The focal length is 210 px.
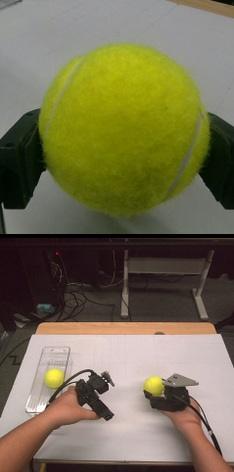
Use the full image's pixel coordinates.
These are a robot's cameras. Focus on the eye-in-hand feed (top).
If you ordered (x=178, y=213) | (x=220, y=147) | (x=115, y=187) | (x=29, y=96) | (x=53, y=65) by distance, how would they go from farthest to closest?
(x=53, y=65) → (x=29, y=96) → (x=178, y=213) → (x=220, y=147) → (x=115, y=187)

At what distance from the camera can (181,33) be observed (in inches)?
10.67

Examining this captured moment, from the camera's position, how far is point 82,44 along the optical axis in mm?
246

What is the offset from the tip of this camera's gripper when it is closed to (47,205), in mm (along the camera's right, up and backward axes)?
(-43, -46, -15)

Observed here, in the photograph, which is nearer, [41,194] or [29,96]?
[41,194]

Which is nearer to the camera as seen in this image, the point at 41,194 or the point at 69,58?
the point at 41,194

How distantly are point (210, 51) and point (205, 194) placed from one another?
0.172 metres

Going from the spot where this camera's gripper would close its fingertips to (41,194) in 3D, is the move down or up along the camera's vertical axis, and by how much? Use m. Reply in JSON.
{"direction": "down", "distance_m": 0.041}

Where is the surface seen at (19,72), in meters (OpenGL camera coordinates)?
(-0.100, 0.045, -0.208)

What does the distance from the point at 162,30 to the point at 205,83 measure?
103 millimetres

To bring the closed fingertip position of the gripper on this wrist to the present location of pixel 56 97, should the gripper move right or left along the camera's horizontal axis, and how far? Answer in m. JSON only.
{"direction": "left", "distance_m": 0.017}

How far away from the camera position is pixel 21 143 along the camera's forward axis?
0.067m

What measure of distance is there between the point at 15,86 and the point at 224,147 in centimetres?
18.4

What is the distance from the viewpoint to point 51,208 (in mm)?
127

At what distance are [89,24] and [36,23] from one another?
0.071m

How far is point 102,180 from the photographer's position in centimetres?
5.2

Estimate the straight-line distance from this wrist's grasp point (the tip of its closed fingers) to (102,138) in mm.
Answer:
62

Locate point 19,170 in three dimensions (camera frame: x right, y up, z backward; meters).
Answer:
(-0.031, -0.017, -0.064)

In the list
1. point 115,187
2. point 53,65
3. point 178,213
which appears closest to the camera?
point 115,187

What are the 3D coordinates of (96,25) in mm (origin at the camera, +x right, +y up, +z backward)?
(-27, 122, -278)

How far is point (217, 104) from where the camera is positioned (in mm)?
194

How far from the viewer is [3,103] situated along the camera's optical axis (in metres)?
0.179

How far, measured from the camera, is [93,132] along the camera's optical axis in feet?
0.167

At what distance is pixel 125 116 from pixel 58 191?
105mm

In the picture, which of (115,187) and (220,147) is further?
(220,147)

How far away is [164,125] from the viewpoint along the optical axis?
0.051 meters

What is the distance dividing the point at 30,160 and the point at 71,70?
0.035m
